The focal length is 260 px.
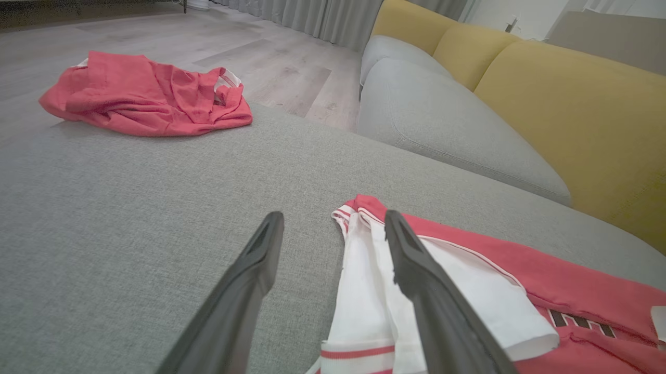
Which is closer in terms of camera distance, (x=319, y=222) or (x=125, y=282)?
(x=125, y=282)

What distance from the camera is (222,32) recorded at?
6.953ft

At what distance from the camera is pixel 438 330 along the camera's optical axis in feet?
0.204

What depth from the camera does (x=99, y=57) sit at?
1.013ft

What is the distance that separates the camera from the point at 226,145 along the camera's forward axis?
0.293 metres

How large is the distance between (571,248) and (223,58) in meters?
1.932

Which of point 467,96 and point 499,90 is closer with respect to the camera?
point 467,96

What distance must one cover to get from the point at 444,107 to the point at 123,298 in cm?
87.2

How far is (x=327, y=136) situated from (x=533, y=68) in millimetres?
1167

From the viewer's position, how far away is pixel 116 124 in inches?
10.27

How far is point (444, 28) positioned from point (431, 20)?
0.471 ft

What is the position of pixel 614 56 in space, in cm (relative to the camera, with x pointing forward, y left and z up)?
(100.7, -119.9, 60.9)

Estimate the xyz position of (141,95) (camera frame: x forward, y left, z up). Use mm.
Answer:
(282, 219, 117)

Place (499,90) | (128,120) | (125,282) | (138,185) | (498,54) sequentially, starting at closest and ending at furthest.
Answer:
(125,282) → (138,185) → (128,120) → (499,90) → (498,54)

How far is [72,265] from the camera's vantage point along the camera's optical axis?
15.9cm

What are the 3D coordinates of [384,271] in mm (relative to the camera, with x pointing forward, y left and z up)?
(192, -39, -56)

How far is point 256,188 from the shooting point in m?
0.251

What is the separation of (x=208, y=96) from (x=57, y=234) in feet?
0.826

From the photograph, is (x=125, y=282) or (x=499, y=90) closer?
(x=125, y=282)

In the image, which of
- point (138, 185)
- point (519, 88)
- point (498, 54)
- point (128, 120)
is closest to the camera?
point (138, 185)

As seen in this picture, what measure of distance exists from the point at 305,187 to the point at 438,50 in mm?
2589

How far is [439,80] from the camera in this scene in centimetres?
115.6

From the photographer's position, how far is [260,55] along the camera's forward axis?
1.916 metres
